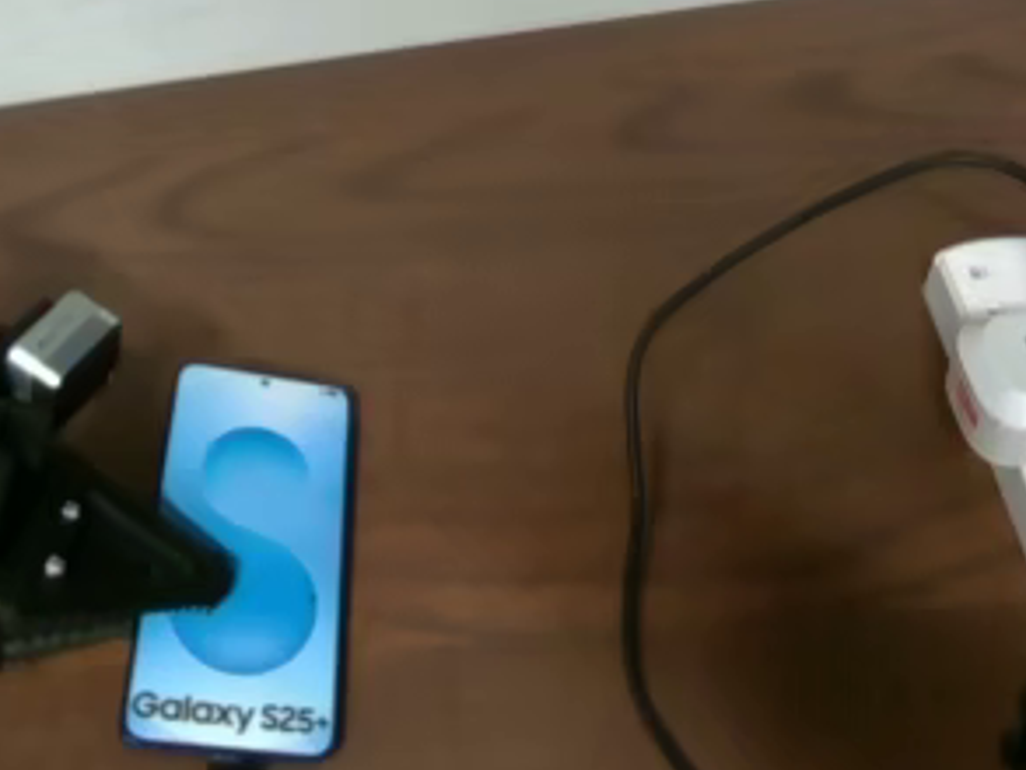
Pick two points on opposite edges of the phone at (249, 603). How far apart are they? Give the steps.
True size: about 14.9 cm
Edges: (227, 753), (284, 380)
Size in the image = sqrt((284 - 227)^2 + (753 - 380)^2) = 377 px
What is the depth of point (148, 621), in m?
0.40
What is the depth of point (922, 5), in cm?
58.6
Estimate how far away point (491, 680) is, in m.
0.41
